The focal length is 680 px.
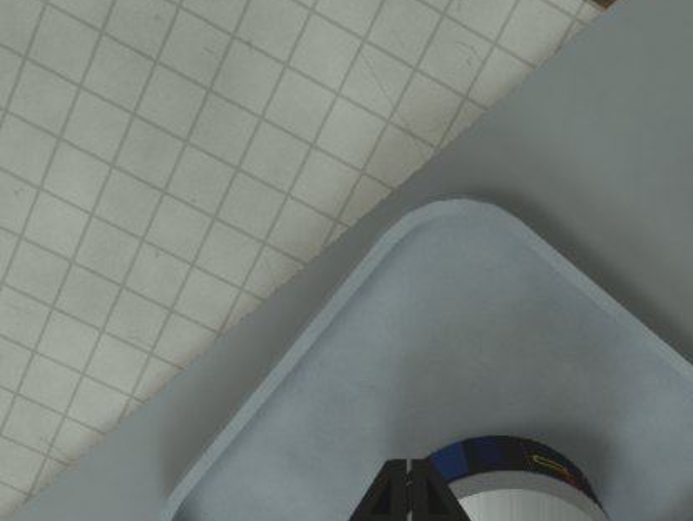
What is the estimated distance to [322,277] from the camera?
0.245m

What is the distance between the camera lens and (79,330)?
0.257 meters

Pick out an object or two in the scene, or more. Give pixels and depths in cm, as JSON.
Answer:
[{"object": "tray", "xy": [444, 381], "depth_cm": 24.8}]

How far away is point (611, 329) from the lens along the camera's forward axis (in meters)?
0.240

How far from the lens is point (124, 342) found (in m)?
0.257

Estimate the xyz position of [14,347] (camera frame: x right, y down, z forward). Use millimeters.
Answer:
(-122, 32, 259)

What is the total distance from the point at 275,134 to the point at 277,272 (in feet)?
0.157

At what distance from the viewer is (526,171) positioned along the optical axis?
9.18 inches

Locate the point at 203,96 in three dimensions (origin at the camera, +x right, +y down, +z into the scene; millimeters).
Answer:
(-48, -55, 236)

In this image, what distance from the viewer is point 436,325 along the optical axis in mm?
244

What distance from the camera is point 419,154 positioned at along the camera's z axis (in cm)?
23.6

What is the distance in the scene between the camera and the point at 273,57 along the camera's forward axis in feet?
0.761
